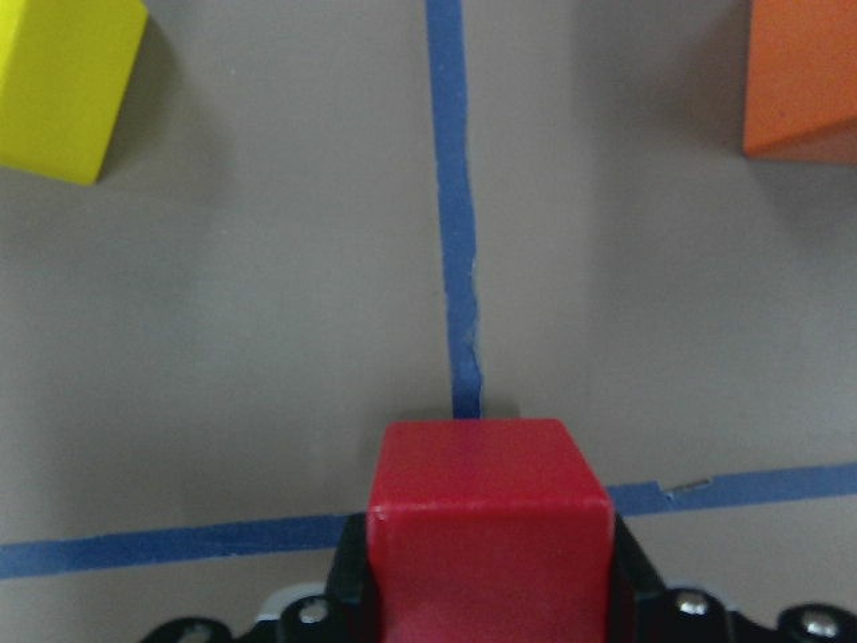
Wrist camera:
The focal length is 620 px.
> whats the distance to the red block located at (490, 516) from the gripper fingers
1.6 in, roughly.
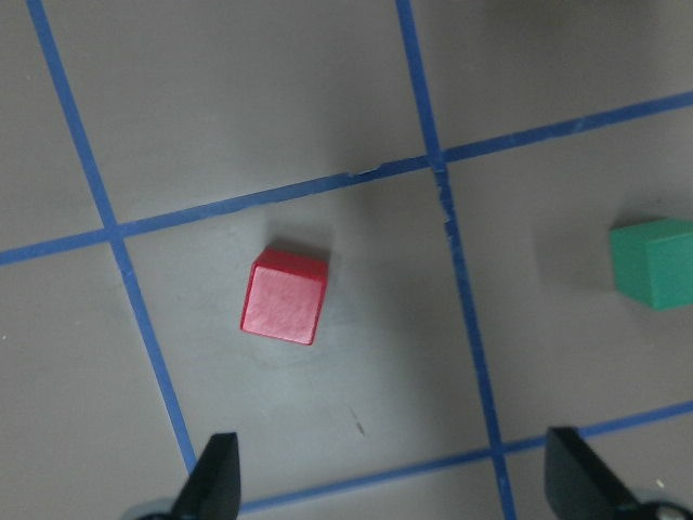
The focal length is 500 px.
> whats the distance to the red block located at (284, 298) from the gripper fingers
5.4 in, roughly.
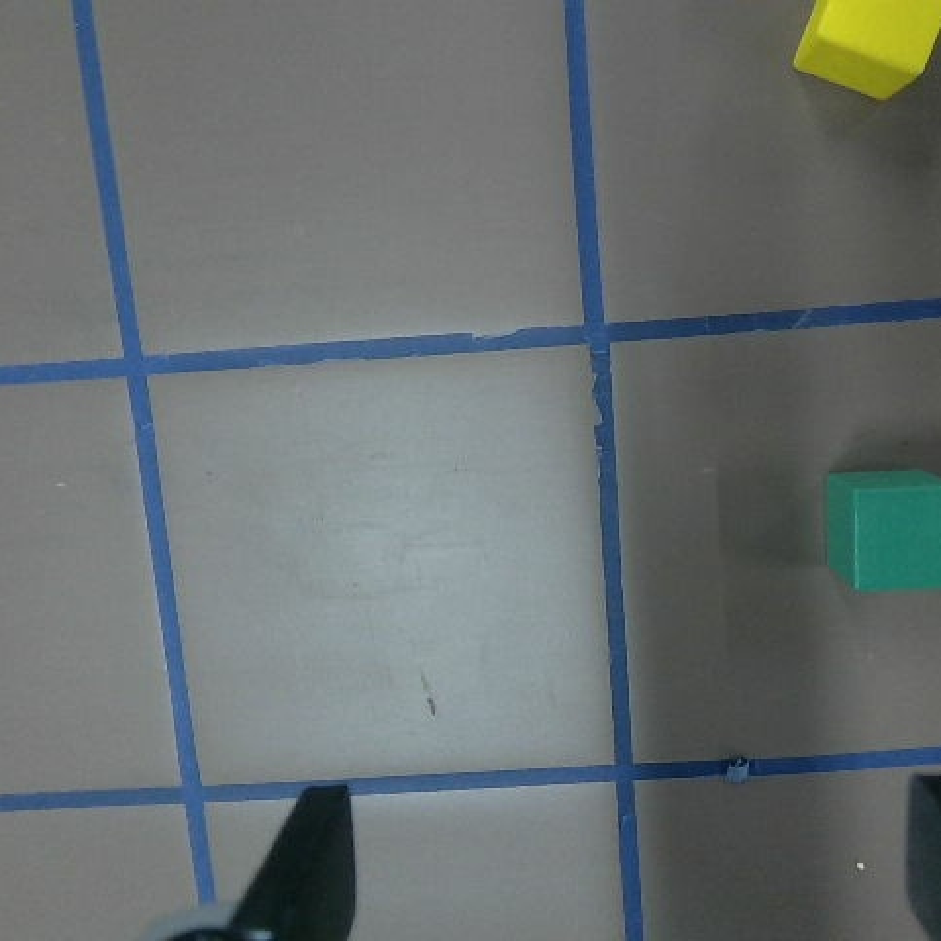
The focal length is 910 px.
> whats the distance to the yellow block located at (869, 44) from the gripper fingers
14.0 in, roughly.
